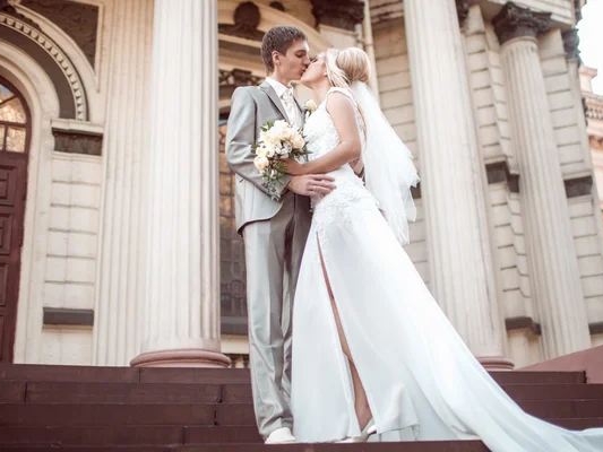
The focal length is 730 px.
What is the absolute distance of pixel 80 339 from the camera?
10531mm

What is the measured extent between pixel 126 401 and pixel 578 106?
12.2 meters

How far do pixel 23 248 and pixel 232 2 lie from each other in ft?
19.5

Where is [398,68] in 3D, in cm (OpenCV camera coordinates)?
(192, -311, 1445)

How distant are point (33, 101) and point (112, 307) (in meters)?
3.53

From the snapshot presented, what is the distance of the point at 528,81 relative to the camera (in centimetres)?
1496

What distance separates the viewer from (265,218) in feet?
13.9

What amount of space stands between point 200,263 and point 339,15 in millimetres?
7614

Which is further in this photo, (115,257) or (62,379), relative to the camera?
(115,257)

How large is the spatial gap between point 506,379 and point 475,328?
6.89 feet

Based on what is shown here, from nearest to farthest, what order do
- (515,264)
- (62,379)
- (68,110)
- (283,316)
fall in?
(283,316), (62,379), (68,110), (515,264)

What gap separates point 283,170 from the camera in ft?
13.7

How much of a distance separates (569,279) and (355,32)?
245 inches

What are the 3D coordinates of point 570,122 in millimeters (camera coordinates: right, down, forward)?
(5536, -2128, 15065)

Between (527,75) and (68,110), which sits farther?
(527,75)

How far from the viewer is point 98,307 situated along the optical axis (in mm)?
10687

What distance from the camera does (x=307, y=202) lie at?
4539mm

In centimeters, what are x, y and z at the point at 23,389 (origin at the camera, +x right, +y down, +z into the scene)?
(-223, 131, 588)

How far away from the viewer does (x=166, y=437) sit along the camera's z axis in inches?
191

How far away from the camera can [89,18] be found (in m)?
12.1

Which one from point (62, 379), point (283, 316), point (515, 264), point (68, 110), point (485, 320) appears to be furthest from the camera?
point (515, 264)

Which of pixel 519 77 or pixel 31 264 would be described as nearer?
pixel 31 264

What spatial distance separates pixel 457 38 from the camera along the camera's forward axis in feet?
37.1
